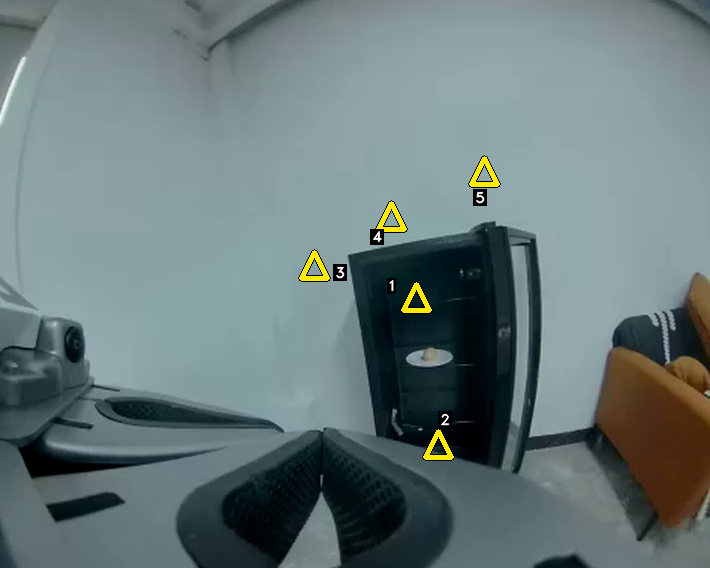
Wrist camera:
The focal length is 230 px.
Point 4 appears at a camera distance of 94.8 cm.
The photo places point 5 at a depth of 83.6 cm.
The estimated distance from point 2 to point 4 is 100.6 cm.
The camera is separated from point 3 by 104.2 cm.
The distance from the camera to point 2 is 84.3 cm.
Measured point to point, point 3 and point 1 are 47.4 cm apart.
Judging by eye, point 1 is 88.1 cm from the camera.
